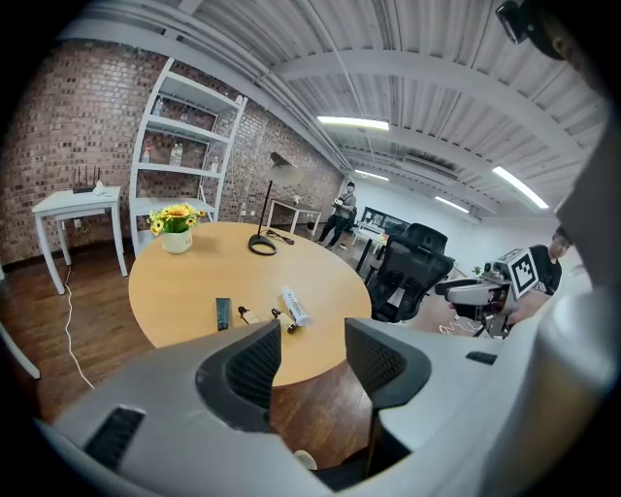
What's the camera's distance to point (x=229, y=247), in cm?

63.5 centimetres or so.

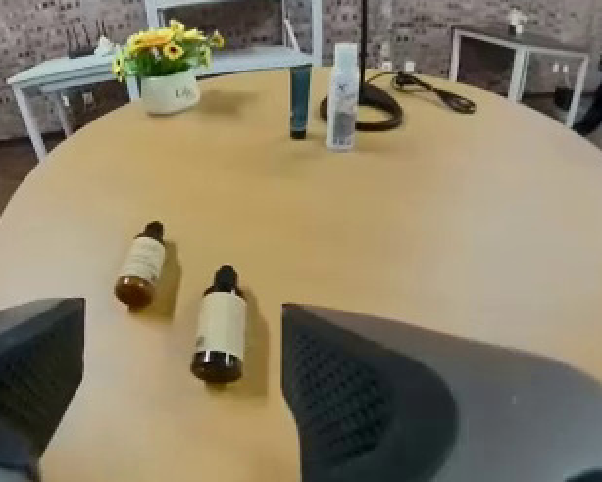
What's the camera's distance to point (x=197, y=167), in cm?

36.9 centimetres or so.

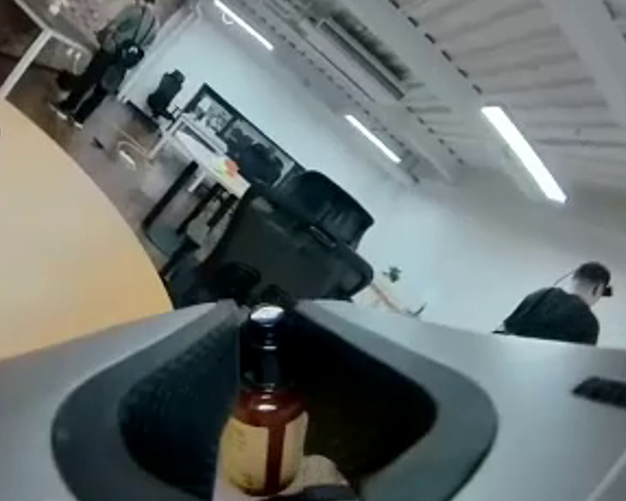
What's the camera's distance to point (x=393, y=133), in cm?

475.9 centimetres or so.

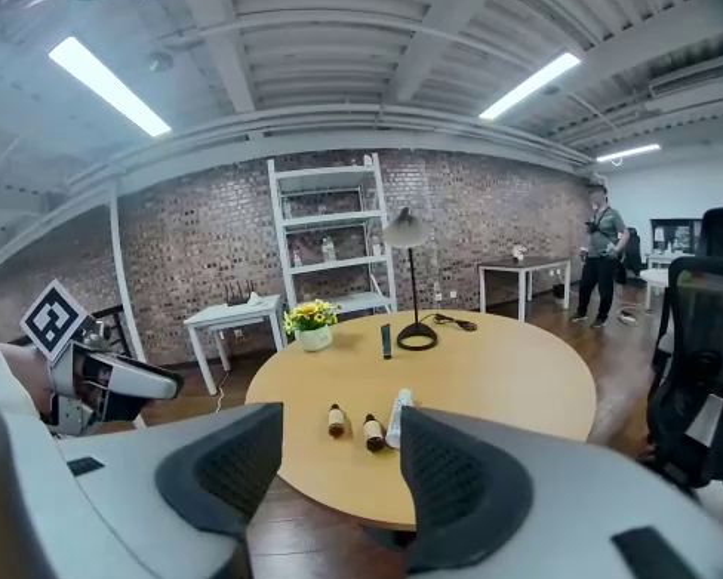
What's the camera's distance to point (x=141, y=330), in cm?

213.9 centimetres or so.

